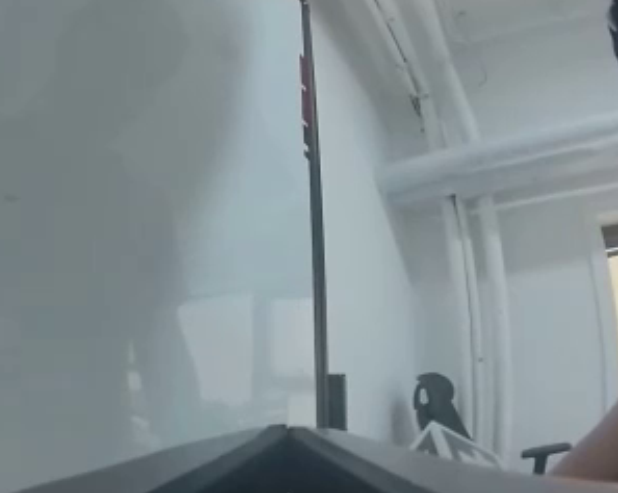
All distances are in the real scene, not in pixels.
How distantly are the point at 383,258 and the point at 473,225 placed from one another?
62.9 cm

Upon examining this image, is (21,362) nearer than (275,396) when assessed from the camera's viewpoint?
Yes

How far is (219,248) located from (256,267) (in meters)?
0.04

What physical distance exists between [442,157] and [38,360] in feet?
5.67

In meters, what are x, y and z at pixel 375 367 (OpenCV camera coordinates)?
(0.278, 0.492, 1.222)

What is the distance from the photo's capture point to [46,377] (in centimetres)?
10.1

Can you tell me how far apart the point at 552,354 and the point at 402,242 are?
1.07 m

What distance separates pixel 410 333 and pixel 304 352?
1.63 meters

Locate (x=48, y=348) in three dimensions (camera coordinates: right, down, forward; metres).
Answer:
(-0.111, 0.042, 0.105)

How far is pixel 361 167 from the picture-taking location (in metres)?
1.49

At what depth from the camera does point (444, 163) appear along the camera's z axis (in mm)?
1533

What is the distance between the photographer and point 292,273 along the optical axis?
28.0 cm

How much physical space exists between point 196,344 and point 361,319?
105.9 cm

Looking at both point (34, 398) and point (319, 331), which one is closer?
point (34, 398)

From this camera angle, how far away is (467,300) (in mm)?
1567

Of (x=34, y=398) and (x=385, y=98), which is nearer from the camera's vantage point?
(x=34, y=398)

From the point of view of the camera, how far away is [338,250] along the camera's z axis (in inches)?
44.24

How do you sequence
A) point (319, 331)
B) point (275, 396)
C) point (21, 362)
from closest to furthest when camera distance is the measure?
point (21, 362) → point (275, 396) → point (319, 331)

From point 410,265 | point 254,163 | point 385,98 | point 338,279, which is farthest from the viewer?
point 385,98

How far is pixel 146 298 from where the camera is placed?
153 millimetres

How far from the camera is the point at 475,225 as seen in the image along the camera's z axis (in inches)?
67.32

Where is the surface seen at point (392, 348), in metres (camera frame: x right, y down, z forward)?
(0.400, 0.480, 1.424)

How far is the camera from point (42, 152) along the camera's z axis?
11.7cm
